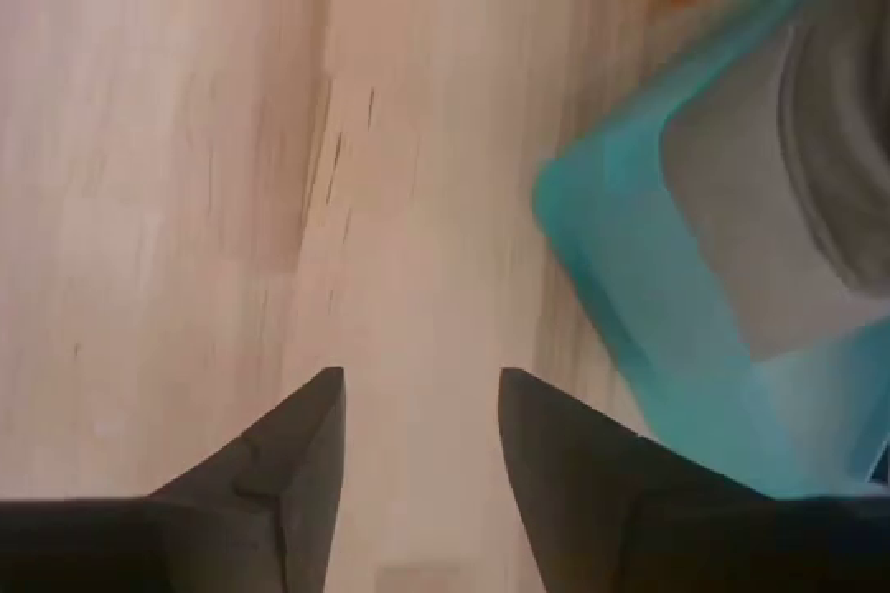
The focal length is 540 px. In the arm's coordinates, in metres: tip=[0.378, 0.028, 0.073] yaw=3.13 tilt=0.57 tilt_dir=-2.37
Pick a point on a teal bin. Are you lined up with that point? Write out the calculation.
Teal bin: at (678, 313)
Going straight down, the gripper lands at: (307, 360)
Error right in the picture ~ 0.141 m
Error up in the picture ~ 0.017 m
Picture right, in the arm's axes = (cos(yaw), sin(yaw)) = (cos(3.13), sin(3.13)) = (-1.000, 0.012)
Picture up, in the arm's axes = (-sin(yaw), cos(yaw)) = (-0.012, -1.000)
Move = error right * picture right + error up * picture up = 0.141 * (-1.000, 0.012) + 0.017 * (-0.012, -1.000) = (-0.141, -0.015) m
Goal = tip + move = (0.378, 0.028) + (-0.141, -0.015) = (0.237, 0.013) m
Length of the move = sqrt((-0.141)**2 + (-0.015)**2) = 0.142 m
Lined up (within 0.02 m)? 0.142 >= 0.02, so no
